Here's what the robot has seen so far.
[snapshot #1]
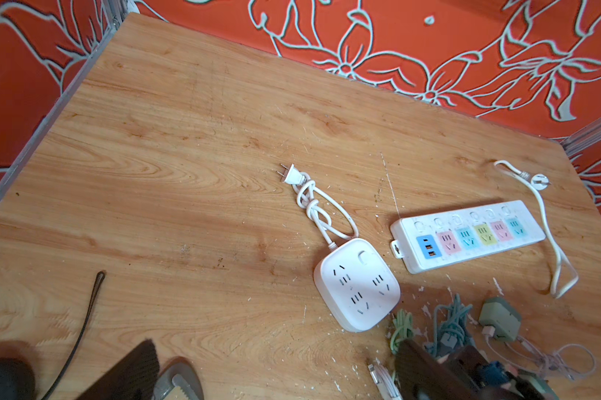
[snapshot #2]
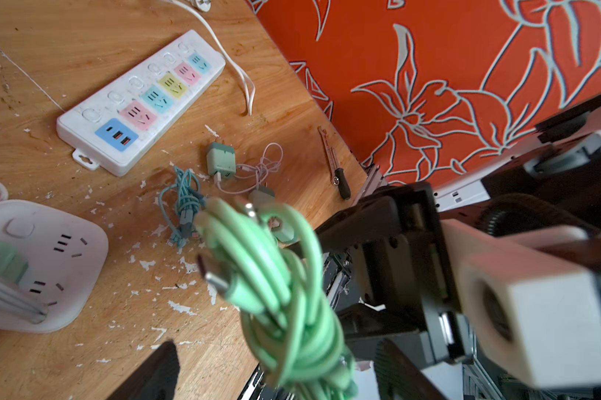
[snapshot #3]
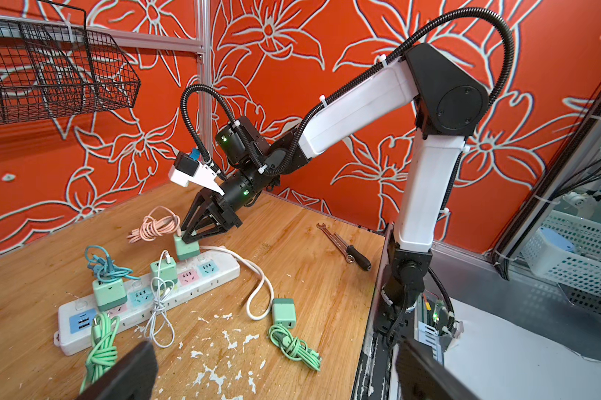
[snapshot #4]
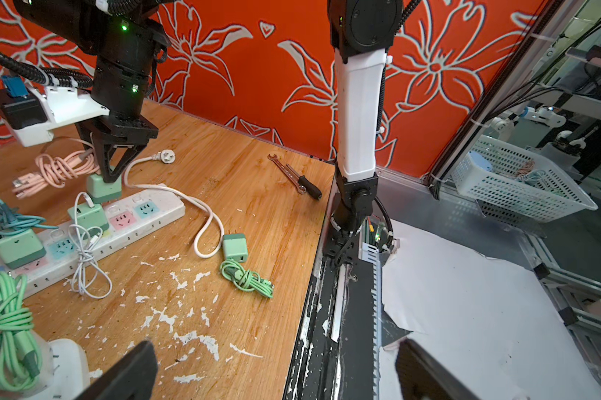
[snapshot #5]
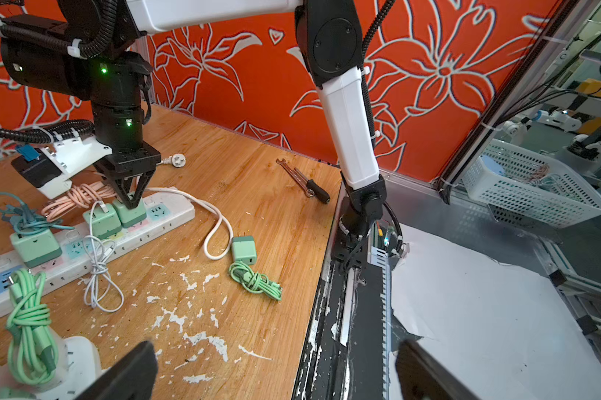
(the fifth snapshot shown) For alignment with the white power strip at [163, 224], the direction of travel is left.
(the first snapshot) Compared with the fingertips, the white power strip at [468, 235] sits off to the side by thirty-two centimetres right.
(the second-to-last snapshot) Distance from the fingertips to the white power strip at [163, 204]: forty-four centimetres.
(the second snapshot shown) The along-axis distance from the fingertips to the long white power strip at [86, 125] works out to twenty-three centimetres.
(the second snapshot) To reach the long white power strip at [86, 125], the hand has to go left.
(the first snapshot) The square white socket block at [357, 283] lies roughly twenty-six centimetres from the fingertips.
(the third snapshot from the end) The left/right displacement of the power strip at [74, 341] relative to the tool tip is thirty centimetres left.
